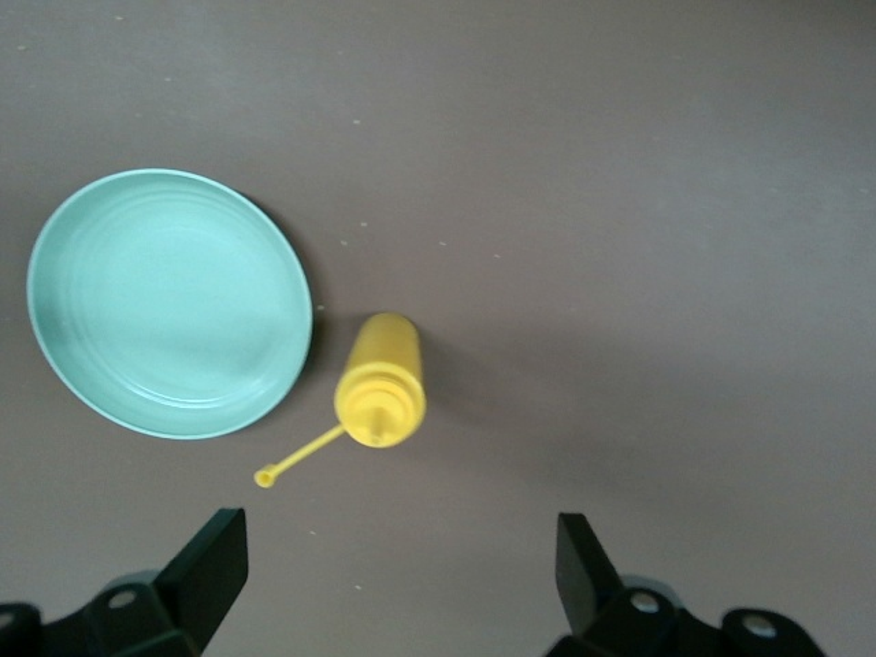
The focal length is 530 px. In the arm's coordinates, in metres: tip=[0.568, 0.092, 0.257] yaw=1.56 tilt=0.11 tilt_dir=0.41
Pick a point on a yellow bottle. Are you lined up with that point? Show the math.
Yellow bottle: at (378, 393)
Going straight down, the gripper lands at: (408, 398)
Gap right in the image ~ -0.016 m
Gap up in the image ~ 0.004 m
Image right, in the arm's axes = (cos(yaw), sin(yaw)) = (cos(1.56), sin(1.56)) = (0.011, 1.000)
Image up, in the arm's axes = (-sin(yaw), cos(yaw)) = (-1.000, 0.011)
Move = gap right * image right + gap up * image up = -0.016 * (0.011, 1.000) + 0.004 * (-1.000, 0.011) = (-0.004, -0.016) m
Target = tip + move = (0.568, 0.092) + (-0.004, -0.016) = (0.564, 0.076) m
Length of the move = sqrt((-0.004)**2 + (-0.016)**2) = 0.016 m
Lined up (within 0.02 m)? 0.016 < 0.02, so yes
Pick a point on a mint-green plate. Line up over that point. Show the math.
Mint-green plate: at (169, 297)
Going straight down, the gripper lands at: (408, 398)
Gap right in the image ~ -0.180 m
Gap up in the image ~ 0.035 m
Image right, in the arm's axes = (cos(yaw), sin(yaw)) = (cos(1.56), sin(1.56)) = (0.011, 1.000)
Image up, in the arm's axes = (-sin(yaw), cos(yaw)) = (-1.000, 0.011)
Move = gap right * image right + gap up * image up = -0.180 * (0.011, 1.000) + 0.035 * (-1.000, 0.011) = (-0.037, -0.180) m
Target = tip + move = (0.568, 0.092) + (-0.037, -0.180) = (0.531, -0.088) m
Length of the move = sqrt((-0.037)**2 + (-0.180)**2) = 0.184 m
Lined up before the move (within 0.02 m)? 0.184 >= 0.02, so no
